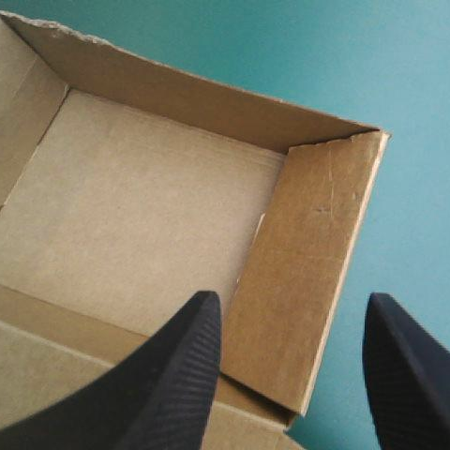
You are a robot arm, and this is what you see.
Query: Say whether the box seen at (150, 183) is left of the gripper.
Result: Yep
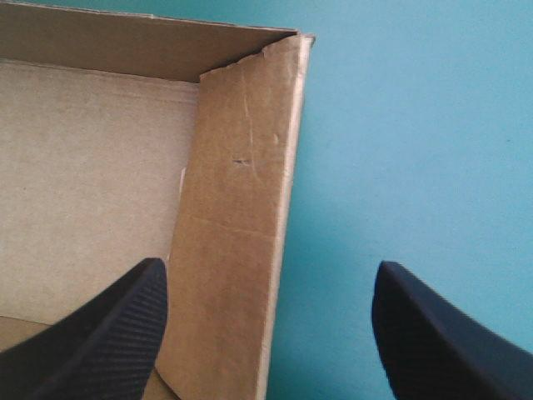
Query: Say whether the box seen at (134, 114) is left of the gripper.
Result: Yep
